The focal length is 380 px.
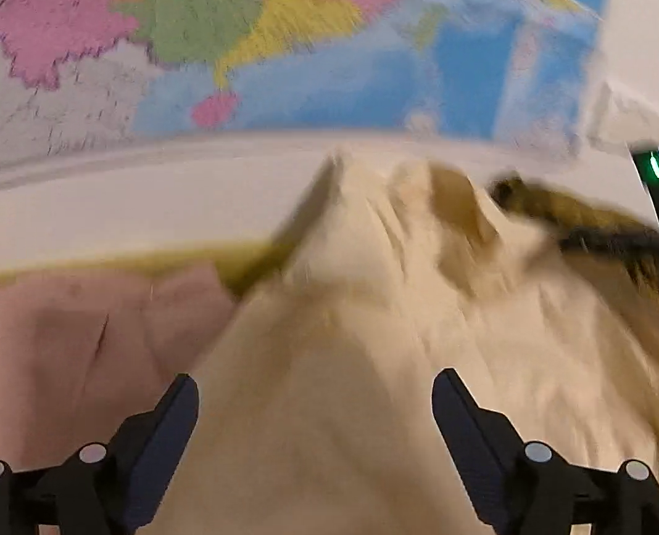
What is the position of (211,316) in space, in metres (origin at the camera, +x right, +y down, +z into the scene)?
(-0.088, 0.037, 0.275)

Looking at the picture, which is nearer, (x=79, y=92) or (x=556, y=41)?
(x=79, y=92)

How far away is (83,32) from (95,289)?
206 millimetres

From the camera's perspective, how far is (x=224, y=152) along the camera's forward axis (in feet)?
0.892

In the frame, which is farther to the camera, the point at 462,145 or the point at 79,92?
the point at 462,145

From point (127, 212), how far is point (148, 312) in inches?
3.21

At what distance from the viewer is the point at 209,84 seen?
0.799 ft

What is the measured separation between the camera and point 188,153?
26.3 centimetres

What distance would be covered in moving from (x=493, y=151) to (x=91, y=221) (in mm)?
371

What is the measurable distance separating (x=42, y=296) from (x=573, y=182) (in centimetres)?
57.5

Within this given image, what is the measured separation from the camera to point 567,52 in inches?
12.02

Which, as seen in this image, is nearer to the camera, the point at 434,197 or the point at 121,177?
the point at 121,177

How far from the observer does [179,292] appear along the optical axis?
0.287m

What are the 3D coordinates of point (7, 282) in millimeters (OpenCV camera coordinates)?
(-293, 13, 256)

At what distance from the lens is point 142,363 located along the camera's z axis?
0.235m

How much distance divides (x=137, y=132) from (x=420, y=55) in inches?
9.14

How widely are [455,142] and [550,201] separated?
5.50 inches

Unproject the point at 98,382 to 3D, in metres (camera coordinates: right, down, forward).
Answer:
(-0.157, 0.079, 0.218)

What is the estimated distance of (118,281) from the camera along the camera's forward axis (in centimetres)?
28.3

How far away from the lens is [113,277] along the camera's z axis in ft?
0.935

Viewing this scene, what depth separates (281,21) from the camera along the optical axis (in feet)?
0.775
